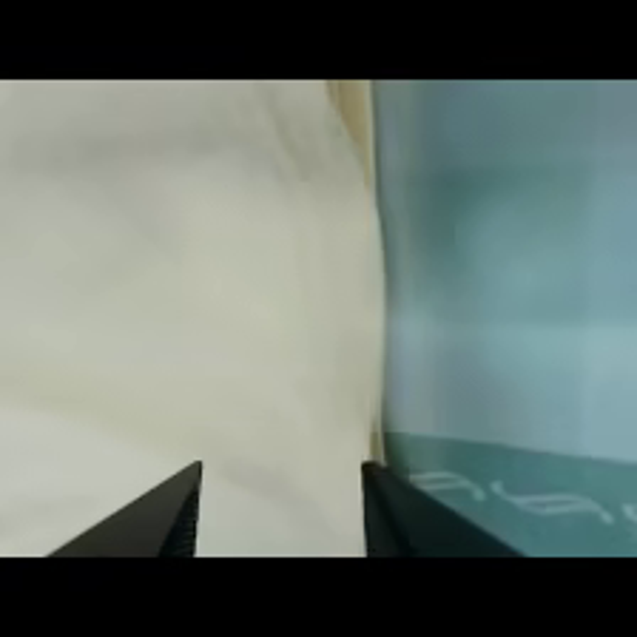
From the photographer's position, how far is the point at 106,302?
24.0cm

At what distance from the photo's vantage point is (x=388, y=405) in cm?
20.5

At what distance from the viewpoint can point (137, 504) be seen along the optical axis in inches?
6.20

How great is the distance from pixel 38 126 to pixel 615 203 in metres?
0.165

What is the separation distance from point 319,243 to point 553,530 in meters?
0.115

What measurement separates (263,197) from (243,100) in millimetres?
26

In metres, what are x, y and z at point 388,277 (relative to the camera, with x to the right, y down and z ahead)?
(0.030, -0.021, 0.177)

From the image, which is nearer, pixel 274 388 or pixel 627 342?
pixel 627 342

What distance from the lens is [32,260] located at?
0.245m

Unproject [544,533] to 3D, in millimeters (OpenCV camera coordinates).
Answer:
(84, 56, 205)

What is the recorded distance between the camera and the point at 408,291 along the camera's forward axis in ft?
0.579

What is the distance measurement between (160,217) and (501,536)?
0.151m

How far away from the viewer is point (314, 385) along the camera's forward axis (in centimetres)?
21.5

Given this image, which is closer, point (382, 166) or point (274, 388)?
point (382, 166)

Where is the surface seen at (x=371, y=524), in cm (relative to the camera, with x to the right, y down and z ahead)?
(2.7, 4.8, 18.3)

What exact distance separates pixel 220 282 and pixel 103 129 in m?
0.057

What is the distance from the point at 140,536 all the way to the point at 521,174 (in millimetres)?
114

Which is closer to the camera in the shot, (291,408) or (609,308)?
(609,308)

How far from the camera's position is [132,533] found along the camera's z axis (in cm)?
14.0

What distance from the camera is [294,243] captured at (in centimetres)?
18.5

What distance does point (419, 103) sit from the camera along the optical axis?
0.147m
